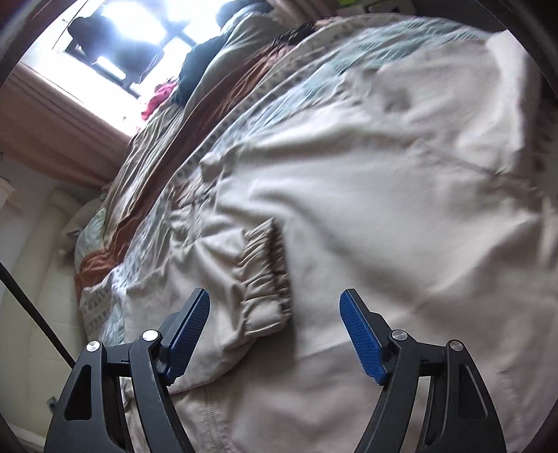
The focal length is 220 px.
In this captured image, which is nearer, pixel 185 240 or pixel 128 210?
pixel 185 240

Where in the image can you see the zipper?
[210,421]

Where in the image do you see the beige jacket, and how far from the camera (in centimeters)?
(401, 180), 13.0 centimeters

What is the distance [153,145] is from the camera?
933mm

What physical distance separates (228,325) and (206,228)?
6.17 inches

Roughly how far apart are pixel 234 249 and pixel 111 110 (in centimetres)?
164.3

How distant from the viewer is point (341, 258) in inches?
5.52

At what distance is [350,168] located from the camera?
17.0cm

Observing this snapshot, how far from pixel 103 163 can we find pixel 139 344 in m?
1.605

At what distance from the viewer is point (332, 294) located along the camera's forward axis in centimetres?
13.4

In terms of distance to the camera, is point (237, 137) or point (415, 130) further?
point (237, 137)

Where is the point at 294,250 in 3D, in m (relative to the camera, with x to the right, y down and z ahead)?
(0.012, 0.018, 0.170)

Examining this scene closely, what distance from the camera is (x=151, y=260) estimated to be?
40.7 cm

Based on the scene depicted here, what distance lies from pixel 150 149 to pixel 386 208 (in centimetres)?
110.9

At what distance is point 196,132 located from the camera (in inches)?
23.82

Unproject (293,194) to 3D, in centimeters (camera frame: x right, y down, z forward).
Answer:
(1.3, -2.9, 20.6)

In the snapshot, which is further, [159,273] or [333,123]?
[159,273]

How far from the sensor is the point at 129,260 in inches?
22.95

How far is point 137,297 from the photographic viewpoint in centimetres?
38.6
